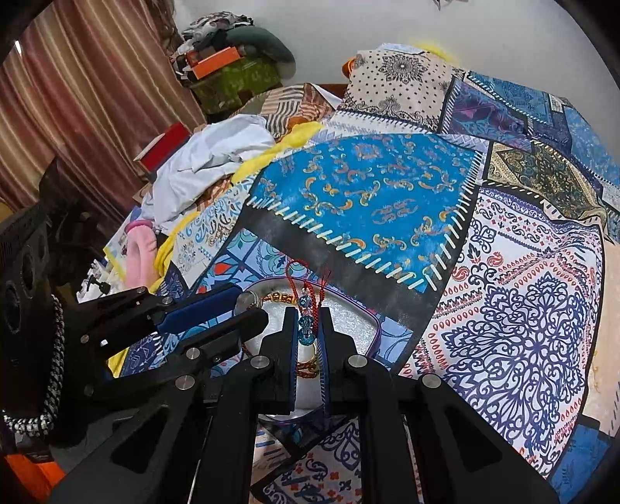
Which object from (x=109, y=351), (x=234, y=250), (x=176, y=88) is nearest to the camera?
(x=109, y=351)

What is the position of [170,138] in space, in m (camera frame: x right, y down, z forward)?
(-0.614, -0.548, 0.898)

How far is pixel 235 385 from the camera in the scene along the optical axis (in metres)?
0.066

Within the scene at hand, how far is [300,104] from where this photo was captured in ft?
2.592

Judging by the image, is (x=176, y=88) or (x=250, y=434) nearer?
(x=250, y=434)

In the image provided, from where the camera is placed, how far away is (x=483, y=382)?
0.089 m

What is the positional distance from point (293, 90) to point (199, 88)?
85.5 cm

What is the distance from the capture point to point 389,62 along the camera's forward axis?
0.367m

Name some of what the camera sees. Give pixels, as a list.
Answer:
- striped curtain [78,97]

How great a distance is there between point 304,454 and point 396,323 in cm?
11.1

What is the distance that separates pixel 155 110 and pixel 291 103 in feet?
3.665

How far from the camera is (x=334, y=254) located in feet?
0.671

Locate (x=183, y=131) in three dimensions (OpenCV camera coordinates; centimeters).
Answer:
(-56.3, -59.8, 93.0)

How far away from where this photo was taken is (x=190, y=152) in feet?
2.192

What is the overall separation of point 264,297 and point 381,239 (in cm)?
11.0

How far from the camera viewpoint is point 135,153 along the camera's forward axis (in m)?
1.240

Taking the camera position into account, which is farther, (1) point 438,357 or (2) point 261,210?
(2) point 261,210

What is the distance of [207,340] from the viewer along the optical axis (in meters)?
0.111
